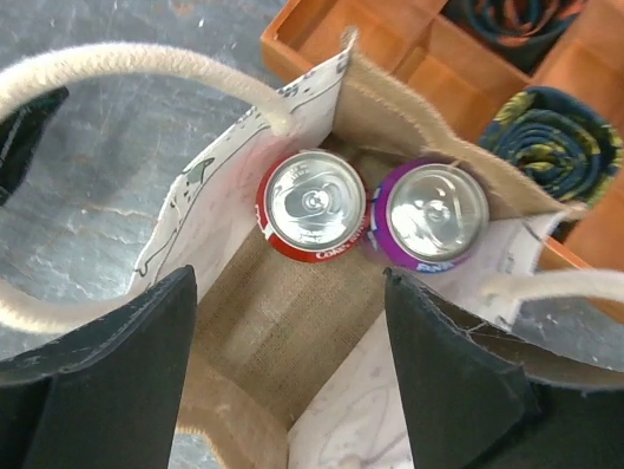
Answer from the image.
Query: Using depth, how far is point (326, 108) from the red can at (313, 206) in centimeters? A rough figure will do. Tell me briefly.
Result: Roughly 6 centimeters in a straight line.
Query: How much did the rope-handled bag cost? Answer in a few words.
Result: Can't tell from the photo.
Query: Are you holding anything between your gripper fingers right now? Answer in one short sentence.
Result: No, there is nothing between my gripper fingers.
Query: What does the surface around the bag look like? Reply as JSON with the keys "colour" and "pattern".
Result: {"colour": "grey", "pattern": "mottled"}
